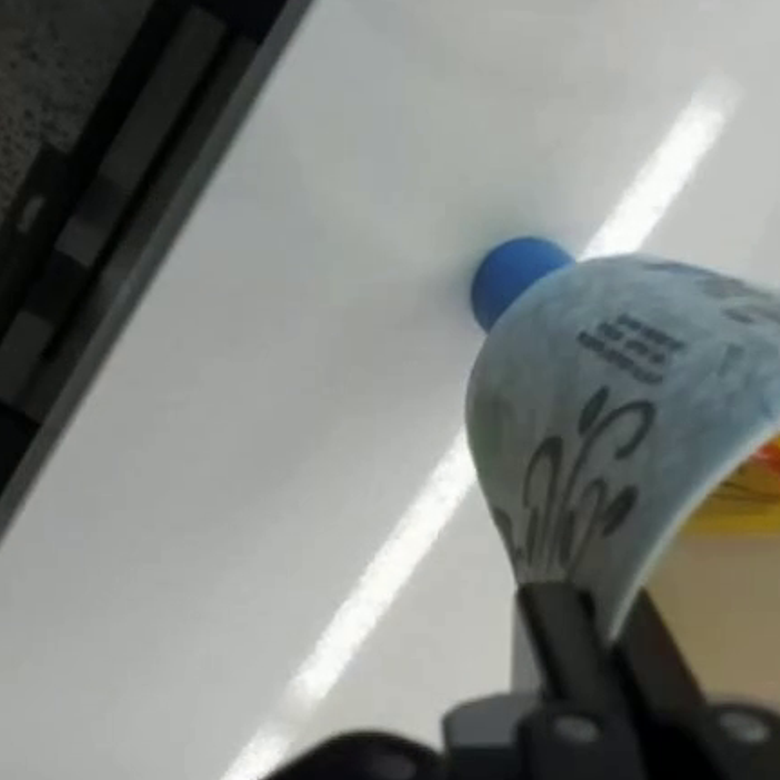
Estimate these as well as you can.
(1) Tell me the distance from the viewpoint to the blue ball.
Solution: Roughly 33.6 cm.
